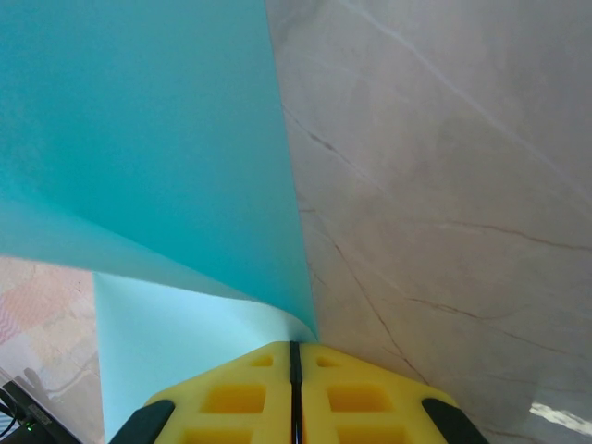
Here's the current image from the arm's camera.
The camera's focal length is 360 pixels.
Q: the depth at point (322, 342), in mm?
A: Roughly 86 millimetres
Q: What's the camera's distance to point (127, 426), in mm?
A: Roughly 55 millimetres
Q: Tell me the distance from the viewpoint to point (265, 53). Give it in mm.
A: Roughly 60 millimetres
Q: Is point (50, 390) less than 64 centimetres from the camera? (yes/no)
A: Yes
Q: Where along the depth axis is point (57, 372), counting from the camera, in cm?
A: Roughly 27.5 centimetres
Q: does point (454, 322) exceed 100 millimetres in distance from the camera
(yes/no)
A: No
